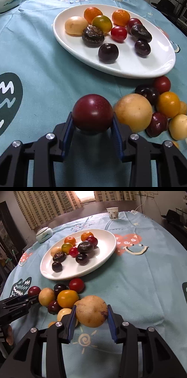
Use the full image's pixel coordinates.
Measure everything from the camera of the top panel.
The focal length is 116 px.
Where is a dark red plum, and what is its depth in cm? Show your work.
Position in the image: (92, 108)
Opposite edges: (72, 114), (113, 114)
Apparent span = 113 - 72 = 41 px
Physical span: about 3.7 cm
Depth = focal length * physical span / apparent span = 116 * 3.7 / 41 = 10.5 cm
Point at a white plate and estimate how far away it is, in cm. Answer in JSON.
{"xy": [129, 74], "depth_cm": 13.4}
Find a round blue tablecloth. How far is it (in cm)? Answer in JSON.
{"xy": [26, 59], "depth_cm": 16.7}
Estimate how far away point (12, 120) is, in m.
0.11
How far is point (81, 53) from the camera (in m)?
0.18
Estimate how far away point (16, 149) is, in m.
0.06
